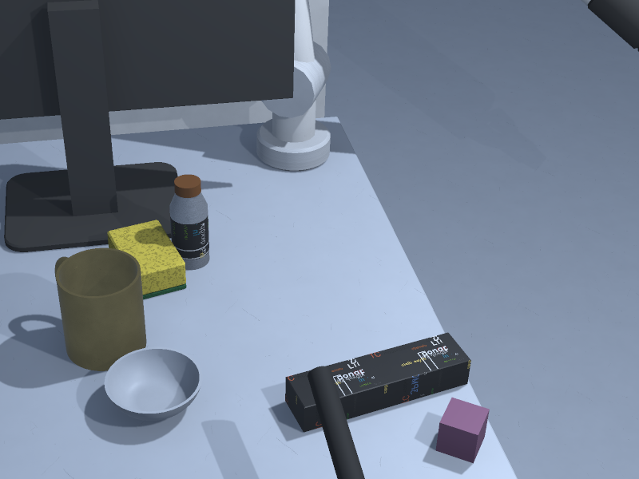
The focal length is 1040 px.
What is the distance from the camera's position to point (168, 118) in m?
1.622

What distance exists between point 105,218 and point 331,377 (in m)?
0.494

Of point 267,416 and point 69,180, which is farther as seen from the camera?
point 69,180

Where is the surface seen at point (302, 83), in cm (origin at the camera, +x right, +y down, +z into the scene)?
(-2.2, -20.1, 134.1)

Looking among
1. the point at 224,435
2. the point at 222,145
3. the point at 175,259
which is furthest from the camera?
the point at 222,145

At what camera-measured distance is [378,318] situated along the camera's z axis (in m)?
1.167

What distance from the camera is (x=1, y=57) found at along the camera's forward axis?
3.888 feet

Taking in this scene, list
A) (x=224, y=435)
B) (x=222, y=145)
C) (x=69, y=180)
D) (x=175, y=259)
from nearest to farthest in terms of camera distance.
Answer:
(x=224, y=435)
(x=175, y=259)
(x=69, y=180)
(x=222, y=145)

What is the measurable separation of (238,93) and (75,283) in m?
0.327

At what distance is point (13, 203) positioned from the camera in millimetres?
1313

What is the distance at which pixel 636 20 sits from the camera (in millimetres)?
1226

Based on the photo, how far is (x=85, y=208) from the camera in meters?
1.292

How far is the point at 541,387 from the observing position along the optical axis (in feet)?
7.270

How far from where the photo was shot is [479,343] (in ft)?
7.630

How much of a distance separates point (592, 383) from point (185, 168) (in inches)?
46.83

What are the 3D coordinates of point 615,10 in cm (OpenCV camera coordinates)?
(34.9, -27.0, 123.3)

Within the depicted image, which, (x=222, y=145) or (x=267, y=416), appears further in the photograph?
(x=222, y=145)

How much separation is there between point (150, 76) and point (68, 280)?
287 mm

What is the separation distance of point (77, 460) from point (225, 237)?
0.386m

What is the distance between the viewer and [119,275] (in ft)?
3.644

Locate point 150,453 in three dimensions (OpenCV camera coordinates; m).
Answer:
(-0.161, 0.203, 0.993)

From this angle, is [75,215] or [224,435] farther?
[75,215]

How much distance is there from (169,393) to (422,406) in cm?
25.6
